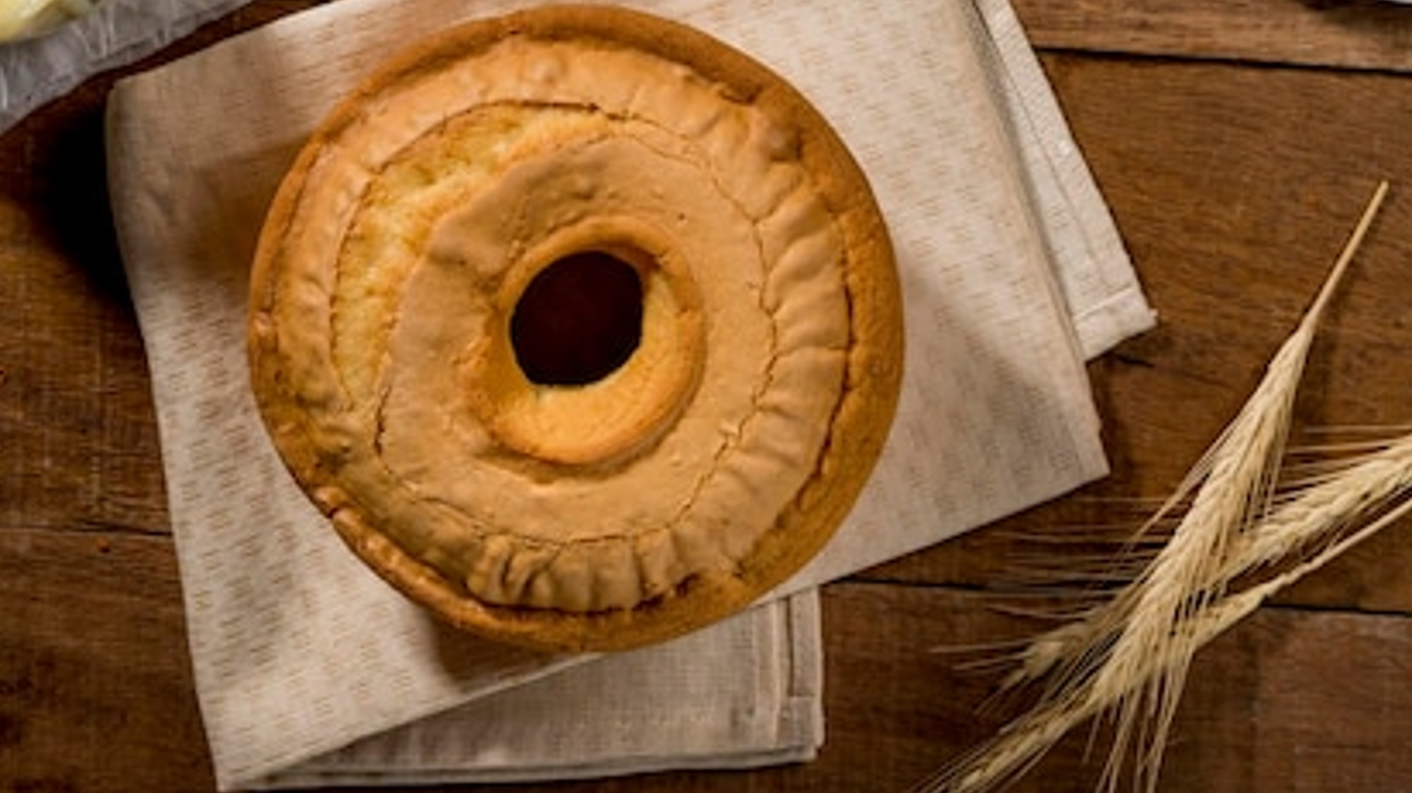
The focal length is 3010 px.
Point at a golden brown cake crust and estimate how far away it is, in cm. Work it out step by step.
Location: (633, 434)
Edge pixels: (283, 187), (867, 475)
Apparent span = sqrt((867 - 283)^2 + (475 - 187)^2) = 651 px
Actual span: about 15.8 cm
Depth = focal length * actual span / apparent span = 3010 * 15.8 / 651 = 73.1 cm
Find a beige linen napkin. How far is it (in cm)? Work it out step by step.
Location: (946, 193)
Edge pixels: (194, 647), (1008, 18)
Apparent span = sqrt((1008 - 194)^2 + (647 - 18)^2) = 1029 px
Actual span: about 27.6 cm
Depth = focal length * actual span / apparent span = 3010 * 27.6 / 1029 = 80.7 cm
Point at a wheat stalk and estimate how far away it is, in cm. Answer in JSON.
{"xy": [1207, 581], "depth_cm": 81.2}
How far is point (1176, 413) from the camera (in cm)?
83.2
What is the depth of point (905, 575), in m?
0.832
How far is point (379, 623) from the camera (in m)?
0.810
